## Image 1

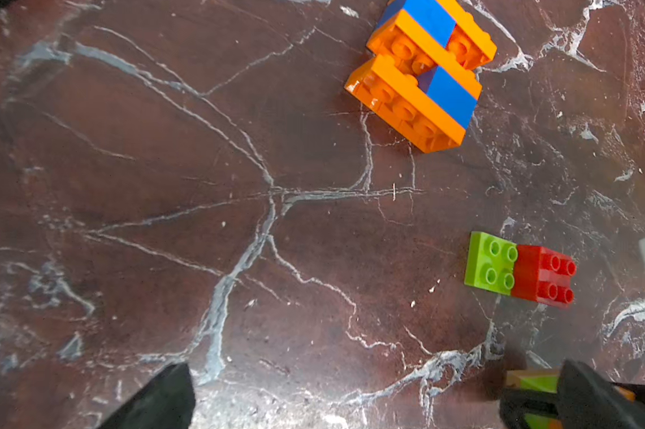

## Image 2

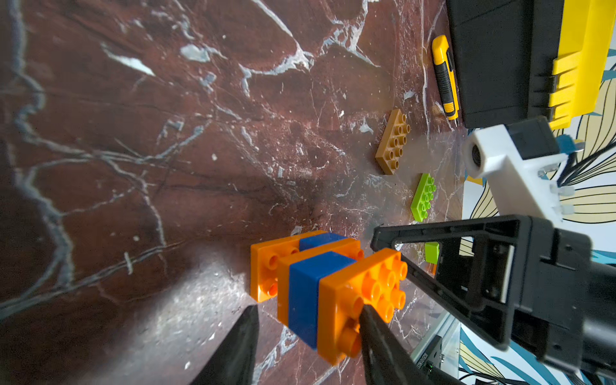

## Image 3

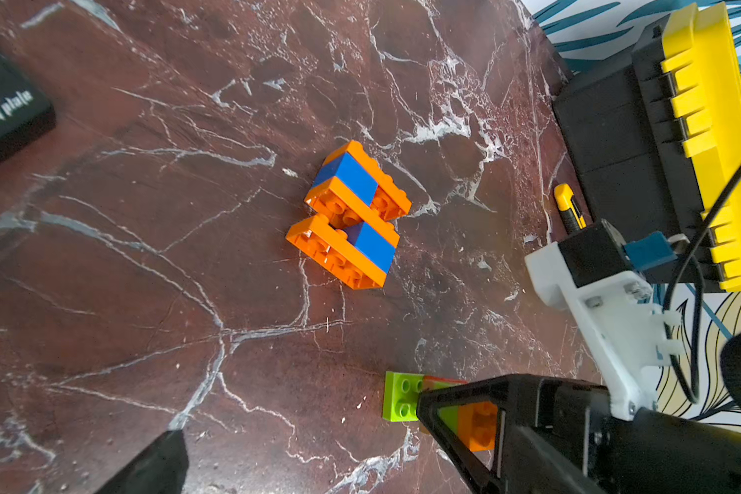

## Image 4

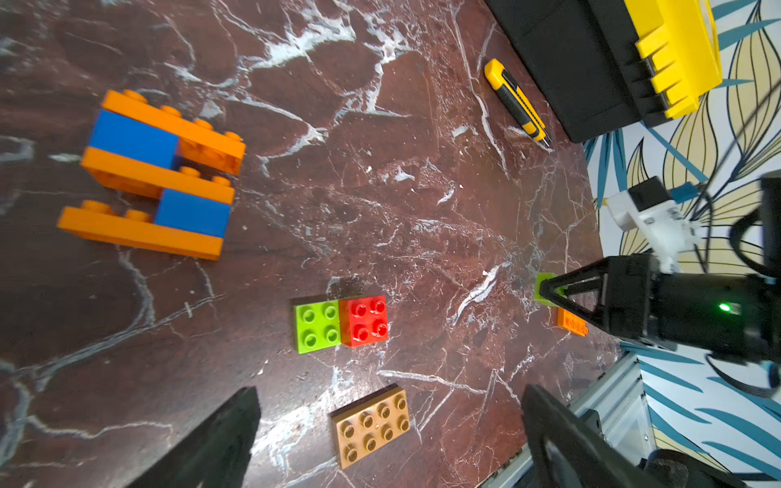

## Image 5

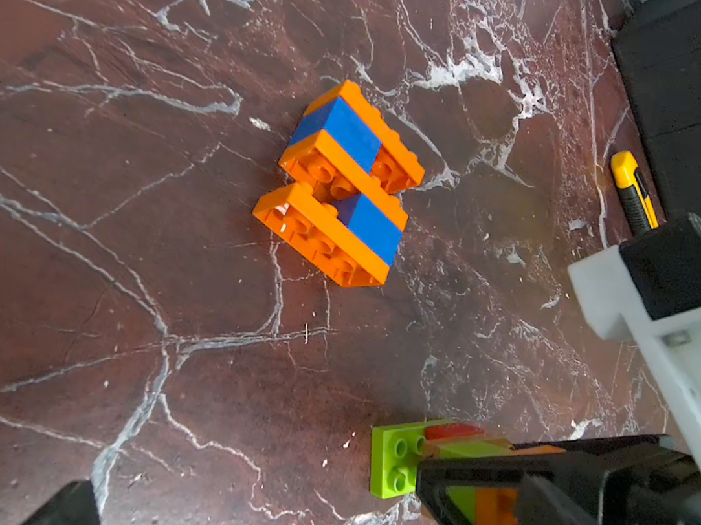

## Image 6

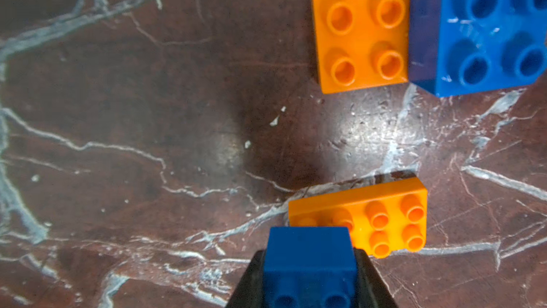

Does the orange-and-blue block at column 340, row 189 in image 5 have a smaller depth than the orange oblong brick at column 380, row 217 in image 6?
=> no
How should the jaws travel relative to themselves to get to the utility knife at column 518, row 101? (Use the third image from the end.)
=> right by 18.6 centimetres / up by 8.2 centimetres / forward by 37.0 centimetres
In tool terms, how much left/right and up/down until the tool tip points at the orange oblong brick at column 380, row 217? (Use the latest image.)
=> right by 3.2 centimetres / up by 0.2 centimetres
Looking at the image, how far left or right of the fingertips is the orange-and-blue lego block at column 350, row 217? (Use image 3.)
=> right by 0.4 centimetres
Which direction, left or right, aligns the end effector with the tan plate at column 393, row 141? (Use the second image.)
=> right
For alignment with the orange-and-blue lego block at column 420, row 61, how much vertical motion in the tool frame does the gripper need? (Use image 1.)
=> up by 4.0 centimetres
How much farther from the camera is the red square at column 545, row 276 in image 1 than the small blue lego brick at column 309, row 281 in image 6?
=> 15.3 centimetres
